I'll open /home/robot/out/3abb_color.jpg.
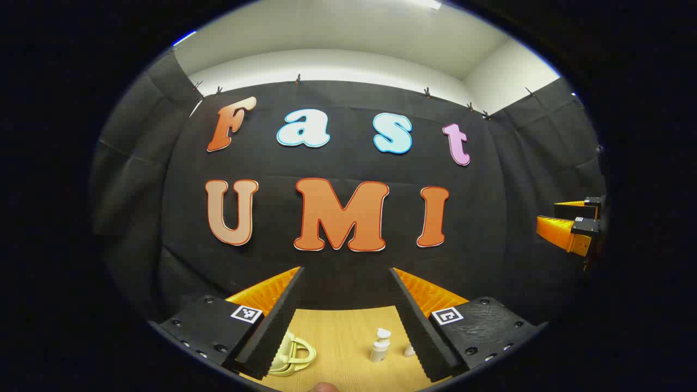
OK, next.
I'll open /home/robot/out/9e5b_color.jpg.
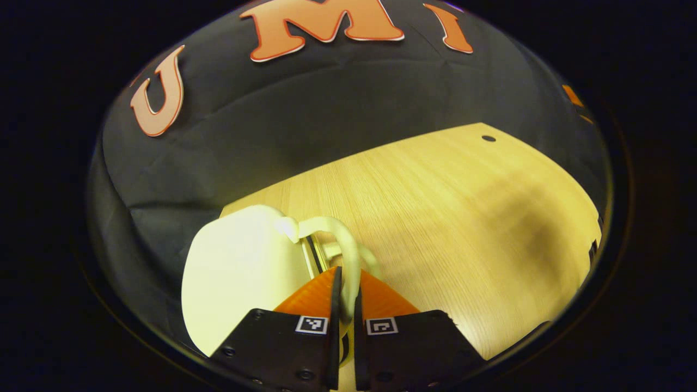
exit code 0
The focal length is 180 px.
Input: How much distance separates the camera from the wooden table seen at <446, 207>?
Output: I'd say 30.9 centimetres.
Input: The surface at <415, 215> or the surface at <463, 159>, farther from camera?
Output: The surface at <463, 159>.
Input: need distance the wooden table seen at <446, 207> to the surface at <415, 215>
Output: Around 7.1 centimetres, point to point.
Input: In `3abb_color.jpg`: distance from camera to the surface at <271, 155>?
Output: 67.0 centimetres.
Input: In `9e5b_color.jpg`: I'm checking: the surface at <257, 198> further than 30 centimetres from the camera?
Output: yes
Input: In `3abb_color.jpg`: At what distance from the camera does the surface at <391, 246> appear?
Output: It's about 67.6 centimetres away.
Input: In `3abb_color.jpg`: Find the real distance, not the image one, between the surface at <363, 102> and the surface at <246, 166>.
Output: approx 66.0 centimetres
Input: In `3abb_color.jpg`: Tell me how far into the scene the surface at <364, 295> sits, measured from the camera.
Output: About 66.1 centimetres.
